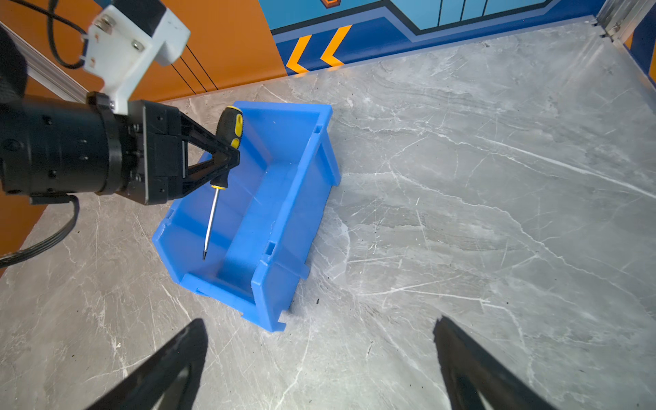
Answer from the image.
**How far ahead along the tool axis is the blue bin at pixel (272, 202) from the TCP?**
about 0.270 metres

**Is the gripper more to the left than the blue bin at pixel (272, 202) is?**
no

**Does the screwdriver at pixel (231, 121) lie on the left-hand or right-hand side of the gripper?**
left

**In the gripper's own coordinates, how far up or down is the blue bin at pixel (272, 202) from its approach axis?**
0.087 metres down

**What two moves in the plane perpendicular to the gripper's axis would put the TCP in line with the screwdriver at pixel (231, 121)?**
0.093 metres to the left / 0.045 metres up

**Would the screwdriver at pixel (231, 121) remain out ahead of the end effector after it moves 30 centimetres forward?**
no

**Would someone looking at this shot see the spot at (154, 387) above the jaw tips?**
no

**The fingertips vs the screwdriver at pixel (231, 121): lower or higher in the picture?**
lower

